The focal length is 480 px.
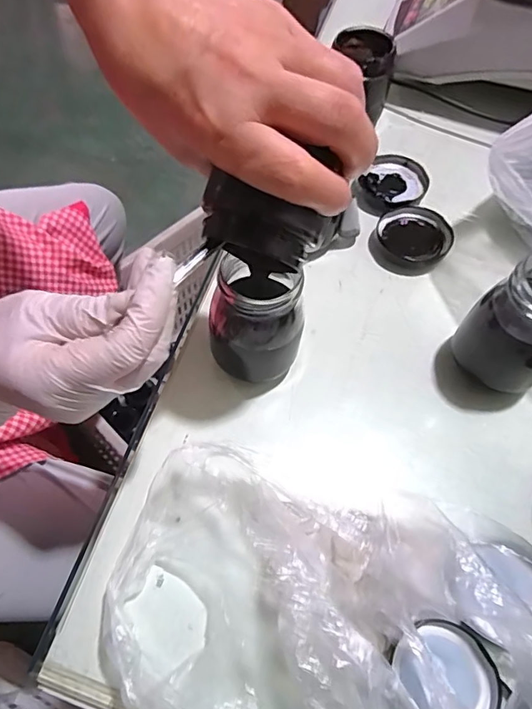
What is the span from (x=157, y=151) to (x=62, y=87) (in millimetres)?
423

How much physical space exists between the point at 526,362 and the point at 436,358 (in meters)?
0.06

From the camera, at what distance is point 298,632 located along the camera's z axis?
0.23 meters

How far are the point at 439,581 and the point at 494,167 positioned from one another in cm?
29.5

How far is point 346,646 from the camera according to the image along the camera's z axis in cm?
23.7

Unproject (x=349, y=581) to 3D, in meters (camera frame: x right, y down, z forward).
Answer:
(0.047, 0.138, 0.277)

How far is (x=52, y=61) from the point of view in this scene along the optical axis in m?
1.65

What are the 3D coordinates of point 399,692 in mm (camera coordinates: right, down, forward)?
(68, 179, 241)

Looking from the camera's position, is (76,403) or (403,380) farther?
(403,380)

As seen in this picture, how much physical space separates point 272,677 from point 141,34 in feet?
1.10

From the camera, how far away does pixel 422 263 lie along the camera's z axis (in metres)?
0.44

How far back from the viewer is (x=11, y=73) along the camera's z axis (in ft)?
5.42

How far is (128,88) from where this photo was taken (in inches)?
9.40

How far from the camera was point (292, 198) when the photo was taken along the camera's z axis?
223mm

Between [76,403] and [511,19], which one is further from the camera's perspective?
[511,19]

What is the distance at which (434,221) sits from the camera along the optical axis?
0.46m

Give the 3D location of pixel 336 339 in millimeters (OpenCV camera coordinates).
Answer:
(53, -6, 398)

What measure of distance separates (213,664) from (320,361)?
22.8 cm

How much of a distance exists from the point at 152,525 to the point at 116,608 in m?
0.05

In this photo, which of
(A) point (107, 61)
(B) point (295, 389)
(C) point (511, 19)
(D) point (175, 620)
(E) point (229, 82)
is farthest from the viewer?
(C) point (511, 19)

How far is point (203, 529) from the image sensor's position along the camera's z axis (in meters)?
0.30

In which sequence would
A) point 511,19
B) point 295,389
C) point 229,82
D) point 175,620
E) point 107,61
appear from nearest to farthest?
point 229,82 → point 107,61 → point 175,620 → point 295,389 → point 511,19

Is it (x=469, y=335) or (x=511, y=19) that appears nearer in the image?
(x=469, y=335)
